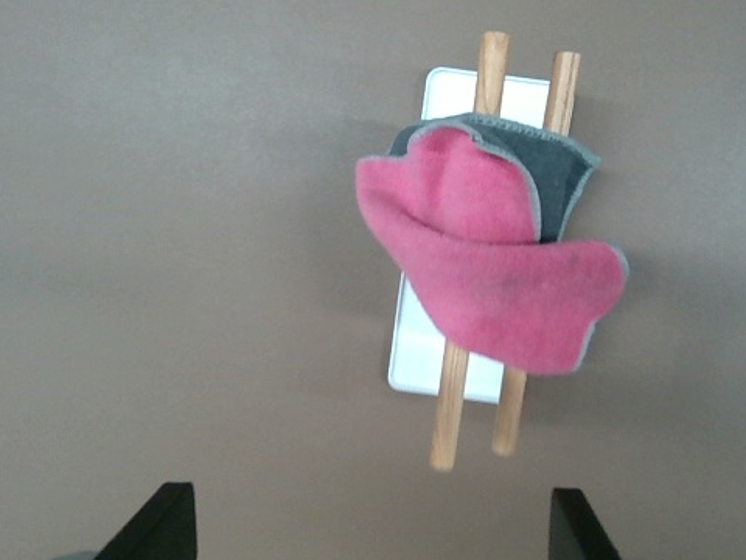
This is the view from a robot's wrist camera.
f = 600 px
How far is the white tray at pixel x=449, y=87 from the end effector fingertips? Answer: about 33.7cm
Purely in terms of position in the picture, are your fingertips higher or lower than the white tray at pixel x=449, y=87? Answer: lower
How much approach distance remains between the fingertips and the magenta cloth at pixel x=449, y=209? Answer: about 17.1cm
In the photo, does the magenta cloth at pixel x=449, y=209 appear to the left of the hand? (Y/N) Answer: N
